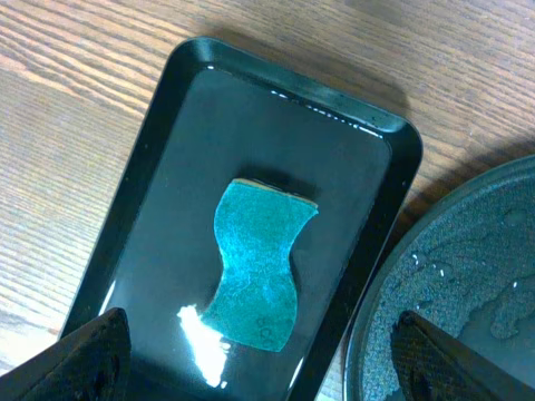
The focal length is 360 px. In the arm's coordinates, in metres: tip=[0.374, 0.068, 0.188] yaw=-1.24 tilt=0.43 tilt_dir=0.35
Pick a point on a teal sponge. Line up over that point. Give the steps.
Teal sponge: pixel (255, 267)
Where the gripper would land: (261, 242)
Error right in the image ≈ -0.003 m
Error up in the image ≈ -0.019 m
Image right, in the arm's axes = (cos(yaw), sin(yaw)) = (cos(-1.24), sin(-1.24)) = (0.325, -0.946)
Image up, in the arm's axes = (-sin(yaw), cos(yaw)) = (0.946, 0.325)
Move = error right * image right + error up * image up = -0.003 * (0.325, -0.946) + (-0.019) * (0.946, 0.325) = (-0.019, -0.003) m
New position = tip + move = (0.374, 0.068) + (-0.019, -0.003) = (0.355, 0.065) m
Length of the move = sqrt((-0.019)^2 + (-0.003)^2) = 0.019 m
Lined up already (within 0.02 m)? 0.019 < 0.02, so yes
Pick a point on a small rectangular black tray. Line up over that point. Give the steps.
Small rectangular black tray: pixel (158, 201)
Where the gripper would land: (261, 242)
Error right in the image ≈ -0.083 m
Error up in the image ≈ 0.029 m
Image right, in the arm's axes = (cos(yaw), sin(yaw)) = (cos(-1.24), sin(-1.24)) = (0.325, -0.946)
Image up, in the arm's axes = (-sin(yaw), cos(yaw)) = (0.946, 0.325)
Move = error right * image right + error up * image up = -0.083 * (0.325, -0.946) + 0.029 * (0.946, 0.325) = (0.000, 0.088) m
New position = tip + move = (0.374, 0.068) + (0.000, 0.088) = (0.374, 0.156) m
Length of the move = sqrt(0.000^2 + 0.088^2) = 0.088 m
Lined up already (within 0.02 m)? 0.088 >= 0.02, so no
